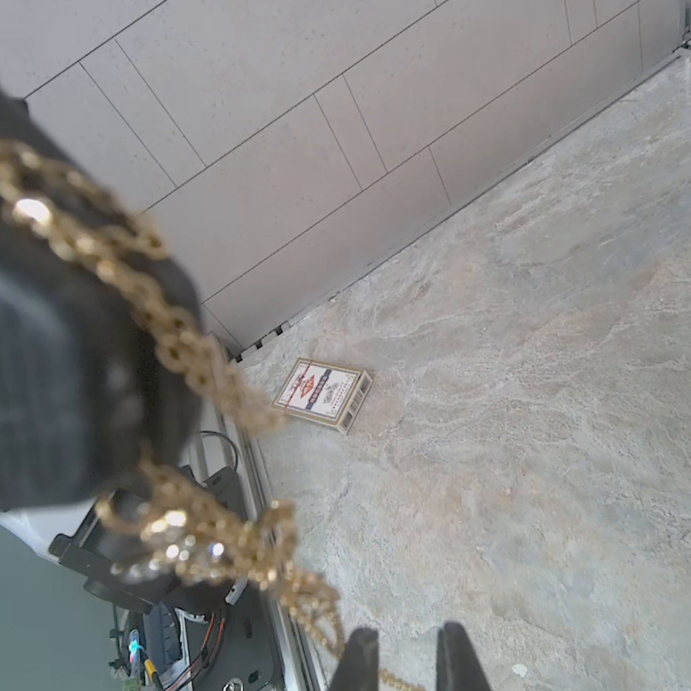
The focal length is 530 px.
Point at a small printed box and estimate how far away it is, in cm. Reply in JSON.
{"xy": [325, 390], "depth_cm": 53.2}
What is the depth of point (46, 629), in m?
0.515
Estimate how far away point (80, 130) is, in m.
0.518
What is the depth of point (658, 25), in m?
0.691
